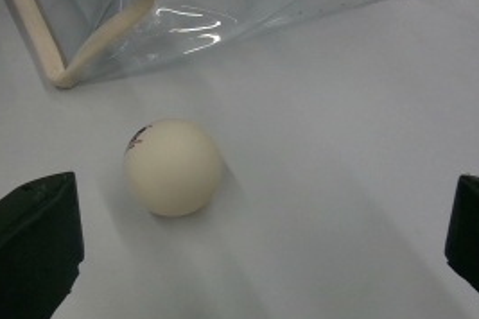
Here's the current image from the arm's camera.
[request] The white ping-pong ball at (173, 167) less wide than 60 millimetres?
[reply] Yep.
